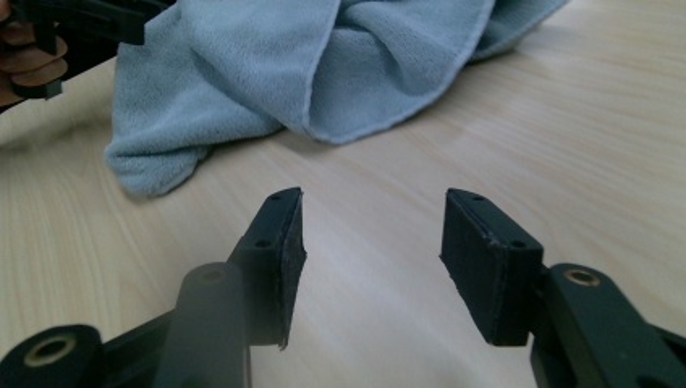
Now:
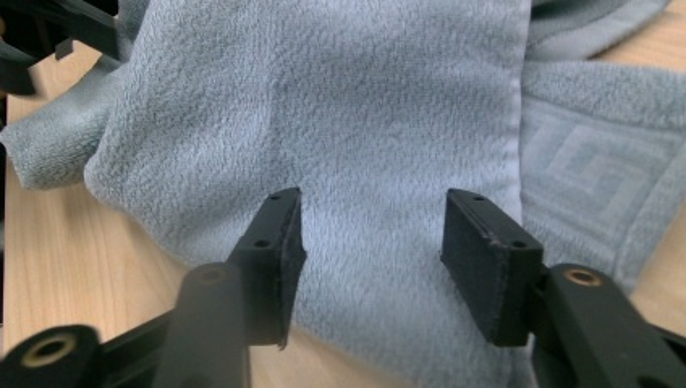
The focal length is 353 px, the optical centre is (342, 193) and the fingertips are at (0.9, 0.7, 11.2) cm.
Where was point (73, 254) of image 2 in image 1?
[65, 257]
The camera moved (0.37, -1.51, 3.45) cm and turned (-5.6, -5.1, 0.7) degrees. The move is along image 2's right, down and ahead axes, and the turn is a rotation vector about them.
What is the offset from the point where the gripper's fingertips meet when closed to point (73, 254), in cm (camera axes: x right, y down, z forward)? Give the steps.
In image 1: (65, 257)
Lens distortion: small
Without the rotation = (65, 257) rotated by (5.6, 5.1, -0.7) degrees = (116, 222)
Shift in x = 116 - 73 = 43 px
Pixels from centre = 116 - 342 = -226 px
Depth = (focal length * move right - pixels from centre * move ahead) / shift = (353 * 0.37 - (-226) * 3.45) / 43 = (130.61 - (-779.7)) / 43 = 910.31 / 43 = 21.2 cm
Right of the camera = (x - centre x) * depth / focal length = (73 - 342) * 21.2 / 353 = -16.2 cm
Down from the camera = (y - centre y) * depth / focal length = (254 - 193) * 21.2 / 353 = 3.7 cm
From the fingertips = (right, down, depth) - fingertips = (-16.2, 3.7, 21.2) - (0.9, 0.7, 11.2) = (-17.1, 3.0, 10.0) cm
Between the fingers? no
